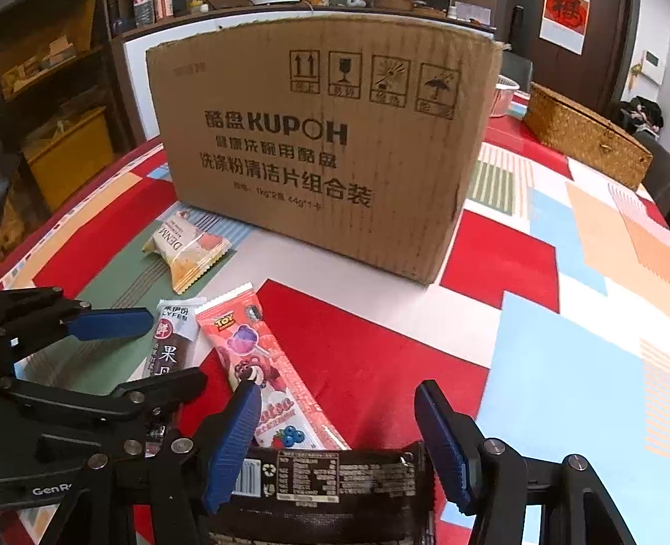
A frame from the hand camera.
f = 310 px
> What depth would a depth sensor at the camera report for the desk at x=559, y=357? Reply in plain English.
The estimated depth of the desk at x=559, y=357 from the camera is 15.9 cm.
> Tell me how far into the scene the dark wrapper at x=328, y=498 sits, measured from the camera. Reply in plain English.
The camera's distance to the dark wrapper at x=328, y=498 comes out to 10.0 cm.
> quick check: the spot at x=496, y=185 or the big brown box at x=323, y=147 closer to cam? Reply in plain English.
Of the spot at x=496, y=185 and the big brown box at x=323, y=147, the camera is closer to the big brown box at x=323, y=147.
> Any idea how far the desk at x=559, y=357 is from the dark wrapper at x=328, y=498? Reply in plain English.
Between the desk at x=559, y=357 and the dark wrapper at x=328, y=498, the distance is 16.6 cm.
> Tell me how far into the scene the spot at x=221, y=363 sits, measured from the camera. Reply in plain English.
The camera sees the spot at x=221, y=363 at a depth of 16.1 cm.
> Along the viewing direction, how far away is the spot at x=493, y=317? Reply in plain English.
The camera is separated from the spot at x=493, y=317 by 18.2 cm.
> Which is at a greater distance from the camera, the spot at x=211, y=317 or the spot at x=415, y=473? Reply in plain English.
Measured from the camera, the farther of the spot at x=211, y=317 and the spot at x=415, y=473 is the spot at x=211, y=317.
